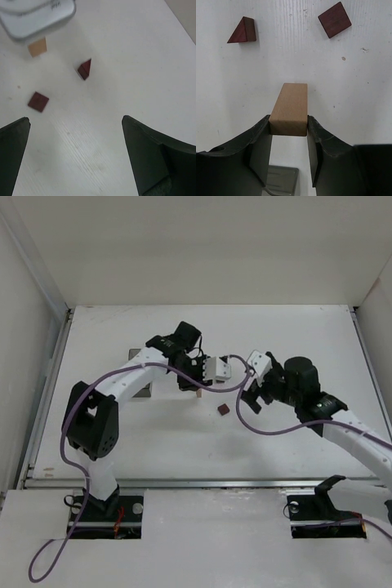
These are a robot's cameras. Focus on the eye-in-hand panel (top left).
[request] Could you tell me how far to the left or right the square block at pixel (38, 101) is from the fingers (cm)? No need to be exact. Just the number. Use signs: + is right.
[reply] -7
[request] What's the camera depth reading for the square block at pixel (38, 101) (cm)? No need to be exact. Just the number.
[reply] 30
